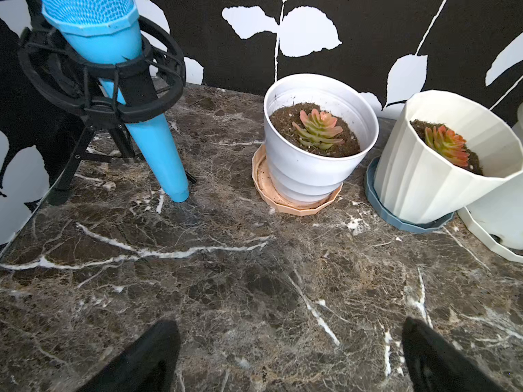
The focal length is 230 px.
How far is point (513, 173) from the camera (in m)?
0.233
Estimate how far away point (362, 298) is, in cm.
26.9
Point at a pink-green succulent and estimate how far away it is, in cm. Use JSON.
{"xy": [321, 129], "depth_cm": 26.8}
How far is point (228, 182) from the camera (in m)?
0.331
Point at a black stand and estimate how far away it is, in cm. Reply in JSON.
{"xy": [64, 76], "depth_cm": 15.1}
